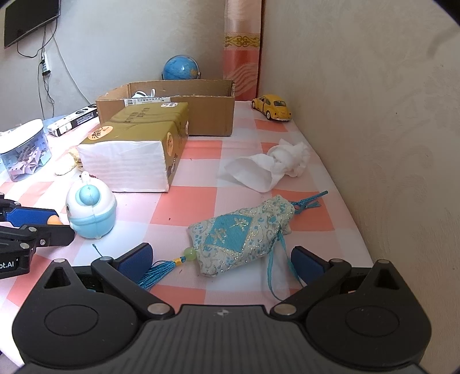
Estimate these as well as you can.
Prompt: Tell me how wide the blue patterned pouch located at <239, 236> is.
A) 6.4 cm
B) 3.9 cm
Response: B) 3.9 cm

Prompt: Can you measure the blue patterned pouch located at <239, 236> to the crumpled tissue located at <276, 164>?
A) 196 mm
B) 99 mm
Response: B) 99 mm

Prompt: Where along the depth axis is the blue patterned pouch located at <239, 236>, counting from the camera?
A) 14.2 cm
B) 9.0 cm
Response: A) 14.2 cm

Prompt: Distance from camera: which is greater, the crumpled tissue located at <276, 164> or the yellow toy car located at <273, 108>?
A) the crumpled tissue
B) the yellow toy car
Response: B) the yellow toy car

